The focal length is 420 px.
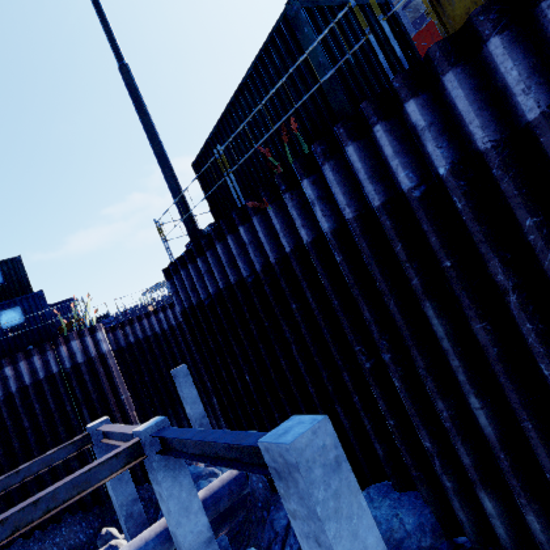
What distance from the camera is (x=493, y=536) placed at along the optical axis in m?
6.20

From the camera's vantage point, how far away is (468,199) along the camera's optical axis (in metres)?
4.80

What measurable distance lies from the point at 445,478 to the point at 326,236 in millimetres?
3779

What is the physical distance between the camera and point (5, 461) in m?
14.6

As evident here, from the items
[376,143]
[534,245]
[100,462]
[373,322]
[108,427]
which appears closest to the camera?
[534,245]

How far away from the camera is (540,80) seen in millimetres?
4021

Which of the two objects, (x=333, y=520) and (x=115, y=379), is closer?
(x=333, y=520)

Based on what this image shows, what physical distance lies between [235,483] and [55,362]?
30.8 feet

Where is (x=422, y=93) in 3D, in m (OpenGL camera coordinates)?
(1.68, 2.11, -4.82)

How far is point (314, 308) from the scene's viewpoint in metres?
7.17

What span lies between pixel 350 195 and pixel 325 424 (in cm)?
306

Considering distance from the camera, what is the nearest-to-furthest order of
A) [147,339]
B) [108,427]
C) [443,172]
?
1. [443,172]
2. [108,427]
3. [147,339]

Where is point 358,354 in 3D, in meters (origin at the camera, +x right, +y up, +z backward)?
(1.27, -1.20, -6.77)

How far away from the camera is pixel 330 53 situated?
22.8ft

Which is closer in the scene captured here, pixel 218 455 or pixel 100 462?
pixel 218 455

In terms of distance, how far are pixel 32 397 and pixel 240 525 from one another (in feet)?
29.7

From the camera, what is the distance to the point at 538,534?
5.52 meters

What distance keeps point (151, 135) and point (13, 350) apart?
12.5m

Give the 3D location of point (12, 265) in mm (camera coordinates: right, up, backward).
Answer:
(-13534, 555, -20570)

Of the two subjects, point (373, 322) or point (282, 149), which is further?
point (282, 149)

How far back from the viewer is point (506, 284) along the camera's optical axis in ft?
15.7

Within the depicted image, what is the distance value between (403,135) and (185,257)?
623 cm

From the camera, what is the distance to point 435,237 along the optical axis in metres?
5.20
